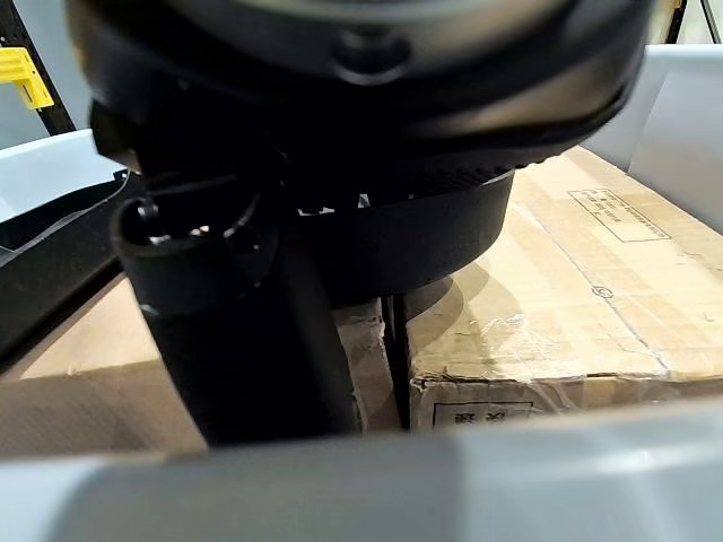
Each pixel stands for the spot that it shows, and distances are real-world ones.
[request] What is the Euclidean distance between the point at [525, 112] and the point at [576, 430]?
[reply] 1.9 in
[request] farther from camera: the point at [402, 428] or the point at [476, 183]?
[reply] the point at [402, 428]
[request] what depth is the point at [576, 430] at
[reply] 1.8 in
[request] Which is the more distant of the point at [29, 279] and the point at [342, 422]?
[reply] the point at [29, 279]
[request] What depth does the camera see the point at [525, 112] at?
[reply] 2.1 in
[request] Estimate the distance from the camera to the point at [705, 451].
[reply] 1.5 in
